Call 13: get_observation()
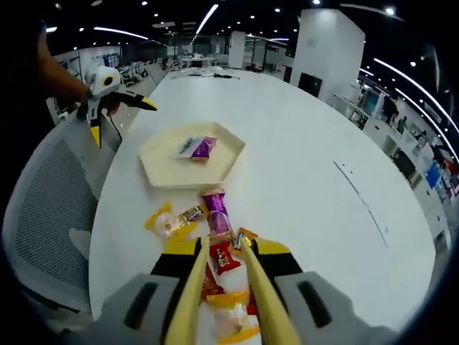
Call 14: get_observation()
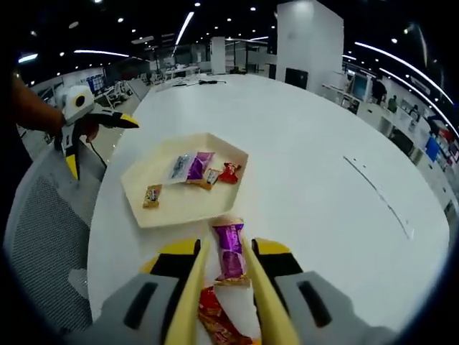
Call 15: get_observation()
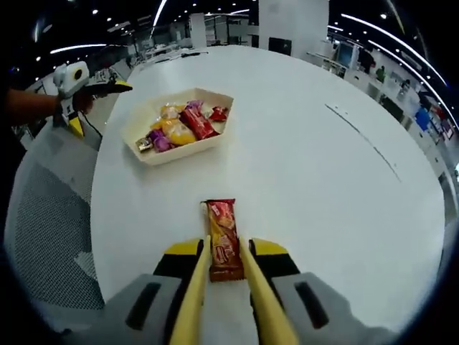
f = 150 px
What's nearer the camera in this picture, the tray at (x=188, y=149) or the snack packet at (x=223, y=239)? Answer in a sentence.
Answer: The nearer one is the snack packet.
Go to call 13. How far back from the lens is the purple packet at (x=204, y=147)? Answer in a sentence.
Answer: Its depth is about 30.1 cm.
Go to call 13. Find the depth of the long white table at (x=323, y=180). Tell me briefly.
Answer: 29.8 cm, roughly.
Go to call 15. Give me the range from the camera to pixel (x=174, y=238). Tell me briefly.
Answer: 14.8 cm.
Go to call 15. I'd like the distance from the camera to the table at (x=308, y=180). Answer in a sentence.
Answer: The table at (x=308, y=180) sits about 18.6 cm away.
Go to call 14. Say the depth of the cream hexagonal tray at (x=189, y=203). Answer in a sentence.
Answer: I'd say 21.4 cm.
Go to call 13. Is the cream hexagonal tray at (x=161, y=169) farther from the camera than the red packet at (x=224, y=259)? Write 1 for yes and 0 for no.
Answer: 1
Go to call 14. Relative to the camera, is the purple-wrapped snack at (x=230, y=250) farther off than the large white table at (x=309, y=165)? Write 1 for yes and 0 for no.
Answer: 0
